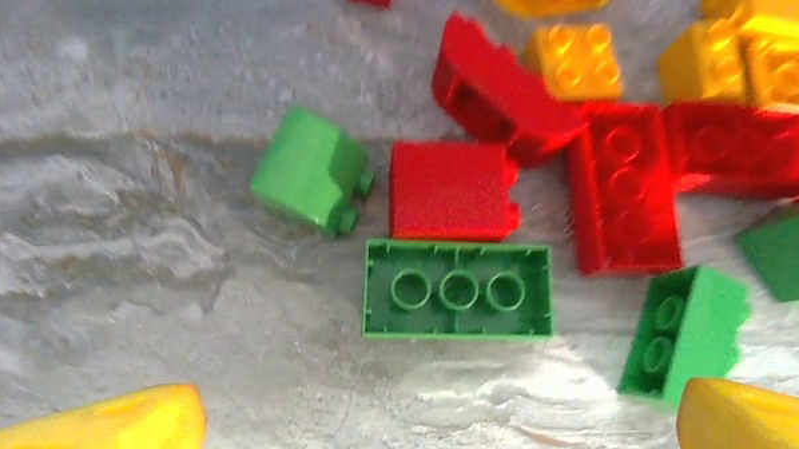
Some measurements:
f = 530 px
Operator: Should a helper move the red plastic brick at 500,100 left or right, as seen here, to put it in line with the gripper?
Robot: left
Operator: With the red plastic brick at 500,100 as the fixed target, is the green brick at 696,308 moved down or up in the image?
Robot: up
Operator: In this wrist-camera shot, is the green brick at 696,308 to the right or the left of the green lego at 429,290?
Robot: right
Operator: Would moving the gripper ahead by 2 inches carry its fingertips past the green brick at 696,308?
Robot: no
